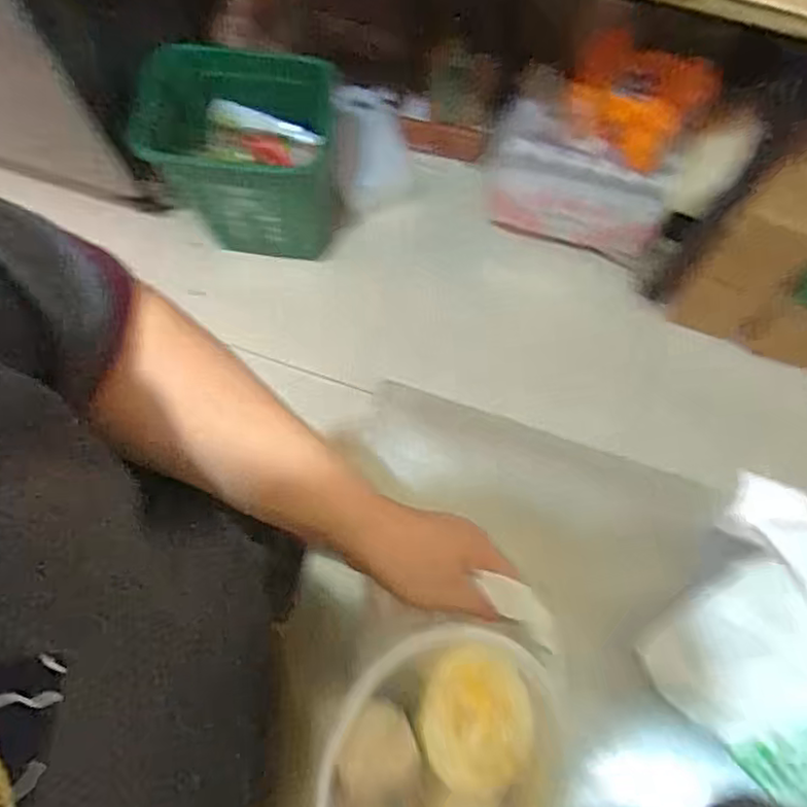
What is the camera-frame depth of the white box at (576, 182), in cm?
131.5
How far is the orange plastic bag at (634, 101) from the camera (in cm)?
113.8
